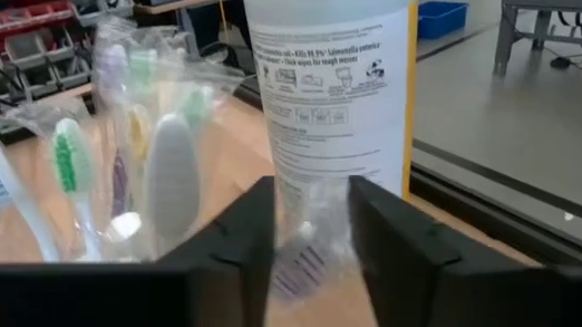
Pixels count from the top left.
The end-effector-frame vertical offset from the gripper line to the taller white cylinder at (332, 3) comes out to 5.1 centimeters up.
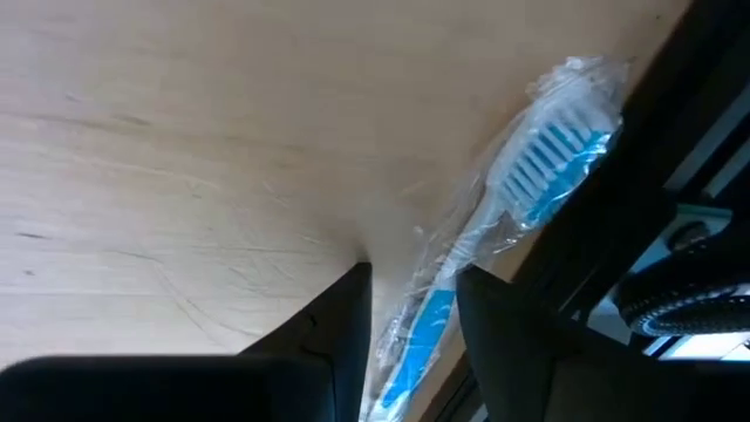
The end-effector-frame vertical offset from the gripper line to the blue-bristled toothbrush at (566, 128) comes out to 4.3 centimeters up.
